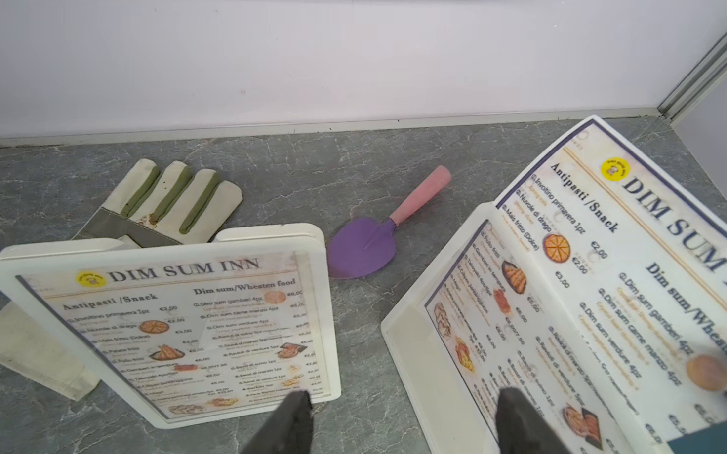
Question: In the actual world, the point at column 656, row 152 is how far from the point at column 425, row 12? Round it.
Answer: 49cm

Question: What's the distance from my viewpoint to the point at column 557, row 328? Round it.
Answer: 18cm

Question: distance from camera to the point at column 656, row 152? Round it.
Answer: 55cm

Question: How far off is the point at column 425, row 12 from whoever took this picture? Round it.
Answer: 43cm

Question: What's the distance between the point at column 4, row 414 and the point at column 557, row 328? Round it.
Answer: 48cm

Question: how far the point at column 721, row 228 from the point at column 436, row 237
Round it.
Answer: 33cm

